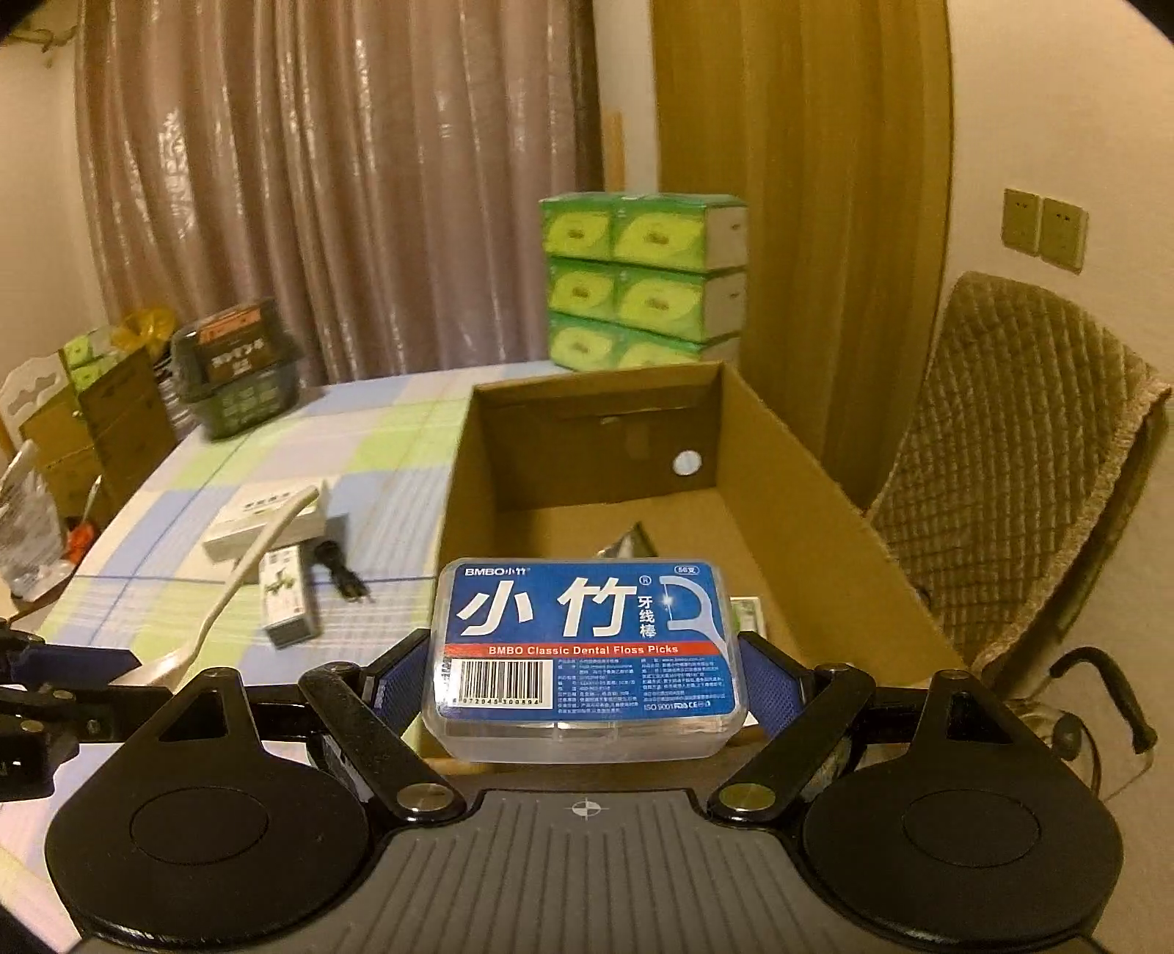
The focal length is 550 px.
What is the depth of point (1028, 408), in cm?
53.0
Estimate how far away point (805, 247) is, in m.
0.720
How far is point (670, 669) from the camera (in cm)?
12.5
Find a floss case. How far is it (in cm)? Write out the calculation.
Position in the image: (587, 646)
Endpoints: (428, 661), (744, 661)
Size in pixels = 744 − 428 = 316 px
Actual size ≈ 7.6 cm
Depth = focal length × actual size ÷ size in pixels = 550 × 7.6 ÷ 316 = 13.2 cm
